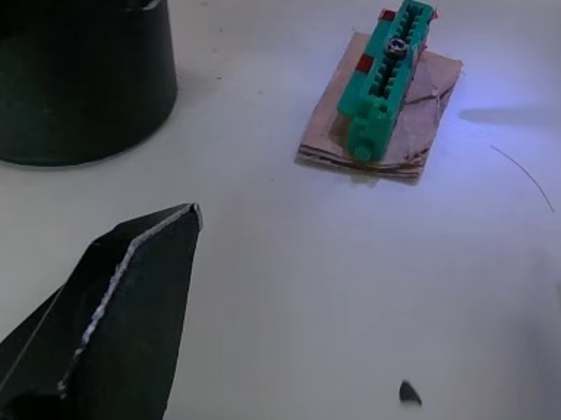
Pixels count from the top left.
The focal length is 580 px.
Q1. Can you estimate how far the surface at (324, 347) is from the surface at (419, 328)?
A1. 1.7 cm.

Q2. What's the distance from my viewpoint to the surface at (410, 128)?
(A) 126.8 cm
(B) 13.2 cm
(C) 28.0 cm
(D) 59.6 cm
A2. B

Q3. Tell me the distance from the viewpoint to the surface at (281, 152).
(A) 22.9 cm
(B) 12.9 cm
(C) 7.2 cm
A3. B

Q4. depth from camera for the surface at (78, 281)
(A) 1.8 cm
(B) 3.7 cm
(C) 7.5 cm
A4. C

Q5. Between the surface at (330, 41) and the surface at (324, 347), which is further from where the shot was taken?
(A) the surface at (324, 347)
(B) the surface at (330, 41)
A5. B

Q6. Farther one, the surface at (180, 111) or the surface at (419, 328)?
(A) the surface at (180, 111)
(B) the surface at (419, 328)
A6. A

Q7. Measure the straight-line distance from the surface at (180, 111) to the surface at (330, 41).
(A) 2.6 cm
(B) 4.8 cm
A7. B

